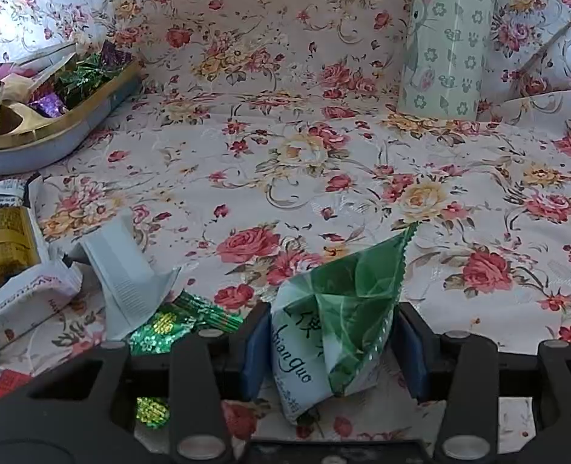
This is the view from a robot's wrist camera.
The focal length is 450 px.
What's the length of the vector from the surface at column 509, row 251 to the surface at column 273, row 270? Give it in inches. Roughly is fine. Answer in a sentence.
Taking depth into account, the surface at column 509, row 251 and the surface at column 273, row 270 are 4 in apart.
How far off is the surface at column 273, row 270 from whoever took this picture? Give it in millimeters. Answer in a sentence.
The range from the camera to the surface at column 273, row 270 is 197 mm.
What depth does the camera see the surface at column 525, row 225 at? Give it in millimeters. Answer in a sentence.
Measured from the camera, the surface at column 525, row 225 is 203 mm away.
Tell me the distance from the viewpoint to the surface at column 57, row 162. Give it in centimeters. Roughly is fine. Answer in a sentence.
The distance from the camera to the surface at column 57, row 162 is 30 cm.
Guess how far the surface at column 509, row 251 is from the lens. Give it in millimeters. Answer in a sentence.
From the viewpoint of this photo, the surface at column 509, row 251 is 189 mm away.
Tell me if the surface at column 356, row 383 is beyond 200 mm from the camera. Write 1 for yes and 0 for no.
0
